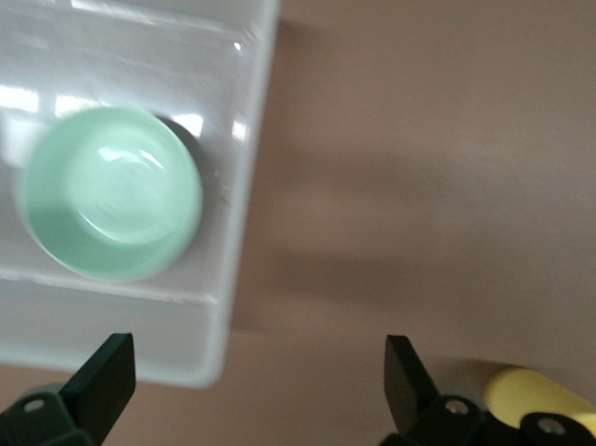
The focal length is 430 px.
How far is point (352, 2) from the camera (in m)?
0.324
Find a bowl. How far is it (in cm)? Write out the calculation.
Position in the image: (109, 192)
Edge pixels: (44, 134), (180, 254)
Span in the image = √((180 - 44)² + (254 - 134)²) = 181 px
True span ≈ 13.4 cm
Distance from the camera = focal length · true span / span in the image = 430 · 13.4 / 181 = 31.8 cm
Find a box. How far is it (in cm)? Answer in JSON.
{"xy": [243, 151], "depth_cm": 33.3}
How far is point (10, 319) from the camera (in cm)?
29.0
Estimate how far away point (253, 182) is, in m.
0.337
